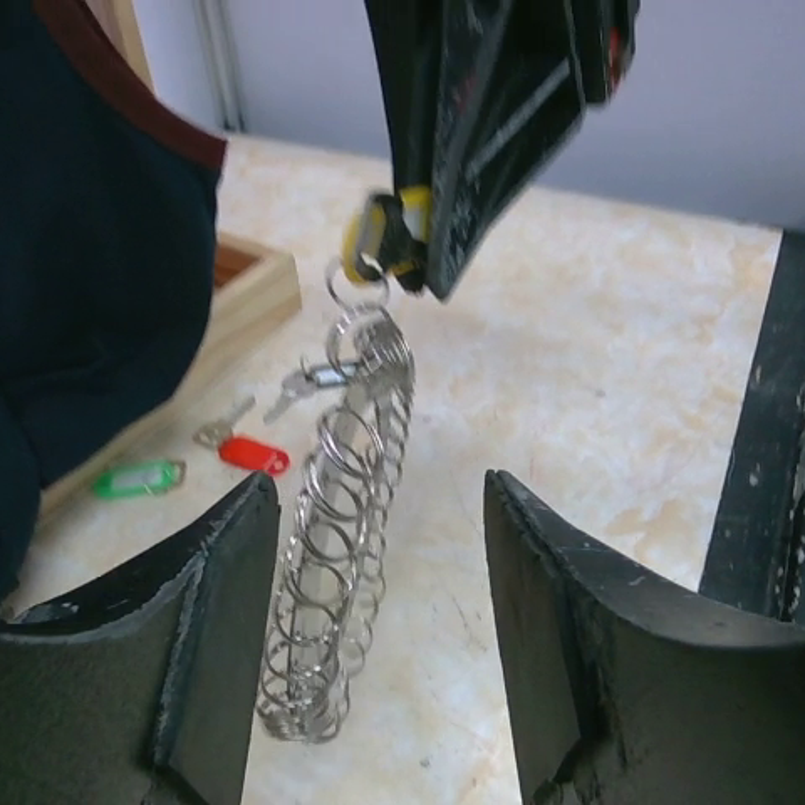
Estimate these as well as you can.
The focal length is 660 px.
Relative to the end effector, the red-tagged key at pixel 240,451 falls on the left.
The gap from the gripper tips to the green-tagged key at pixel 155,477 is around 0.290 m.
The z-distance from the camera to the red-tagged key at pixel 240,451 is 0.415 m.
